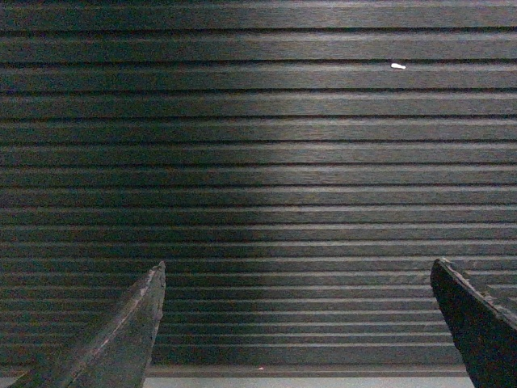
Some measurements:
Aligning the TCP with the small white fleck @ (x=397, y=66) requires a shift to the right.
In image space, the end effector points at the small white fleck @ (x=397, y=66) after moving up.
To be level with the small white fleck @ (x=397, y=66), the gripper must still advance 21.2cm.
